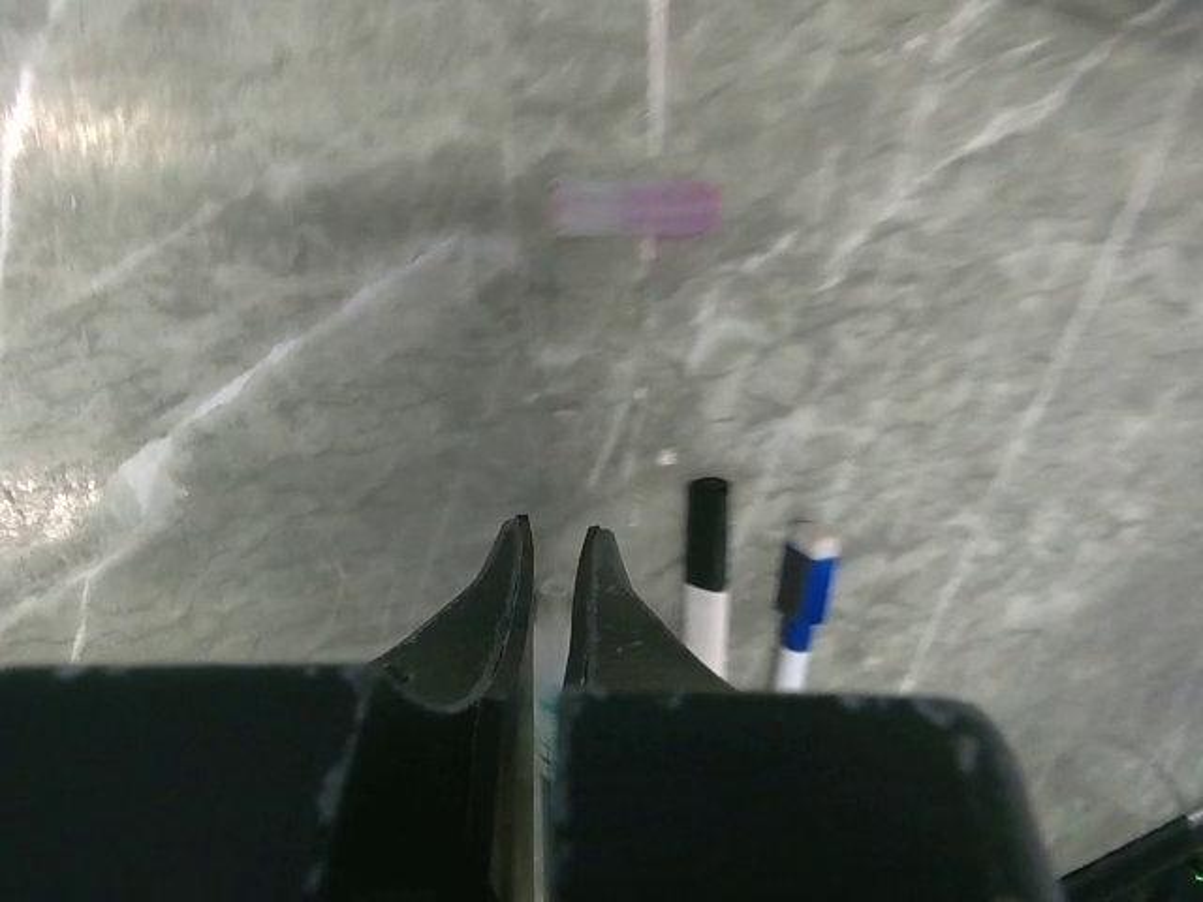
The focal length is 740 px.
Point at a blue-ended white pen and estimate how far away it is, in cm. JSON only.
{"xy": [812, 553], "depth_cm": 21.8}
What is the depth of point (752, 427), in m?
0.21
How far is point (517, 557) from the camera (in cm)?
12.1
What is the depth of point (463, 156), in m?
0.16
